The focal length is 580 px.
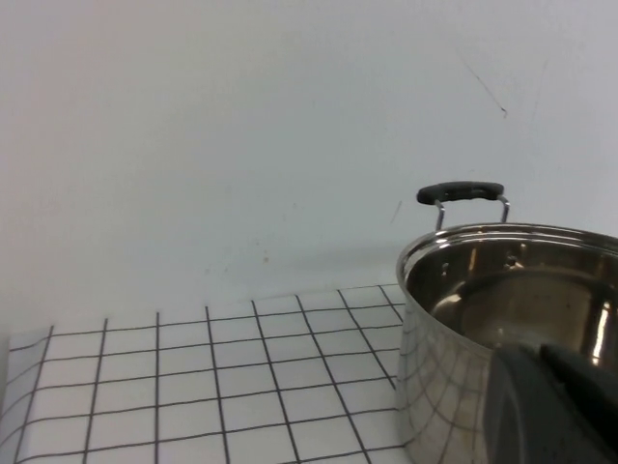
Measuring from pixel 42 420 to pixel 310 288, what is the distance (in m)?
0.298

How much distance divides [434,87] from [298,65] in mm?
144

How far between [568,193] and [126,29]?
1.702 ft

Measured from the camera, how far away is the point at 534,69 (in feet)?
1.996

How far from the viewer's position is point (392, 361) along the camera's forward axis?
527mm

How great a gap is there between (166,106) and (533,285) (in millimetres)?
353

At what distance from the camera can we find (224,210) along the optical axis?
572 mm

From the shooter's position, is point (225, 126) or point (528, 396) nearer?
point (528, 396)

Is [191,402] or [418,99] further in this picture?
[418,99]

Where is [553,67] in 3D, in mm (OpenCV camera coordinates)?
(259, -180, 614)

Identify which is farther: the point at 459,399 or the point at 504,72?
the point at 504,72

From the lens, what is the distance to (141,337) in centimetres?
54.0

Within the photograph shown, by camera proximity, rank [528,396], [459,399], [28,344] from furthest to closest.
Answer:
[28,344] > [459,399] > [528,396]

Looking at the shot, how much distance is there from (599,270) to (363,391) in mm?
215

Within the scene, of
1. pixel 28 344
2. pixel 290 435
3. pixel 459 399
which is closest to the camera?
pixel 459 399

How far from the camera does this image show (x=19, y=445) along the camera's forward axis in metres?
0.416

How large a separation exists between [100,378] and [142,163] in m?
0.190

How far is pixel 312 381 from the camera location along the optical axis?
49.3 cm

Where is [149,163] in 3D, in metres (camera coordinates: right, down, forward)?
(-0.142, -0.069, 0.531)

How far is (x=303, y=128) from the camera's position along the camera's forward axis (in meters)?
0.563

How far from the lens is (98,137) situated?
1.665 feet

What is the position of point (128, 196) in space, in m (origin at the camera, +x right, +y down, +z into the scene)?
(-0.162, -0.040, 0.537)

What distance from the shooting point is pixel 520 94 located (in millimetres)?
618
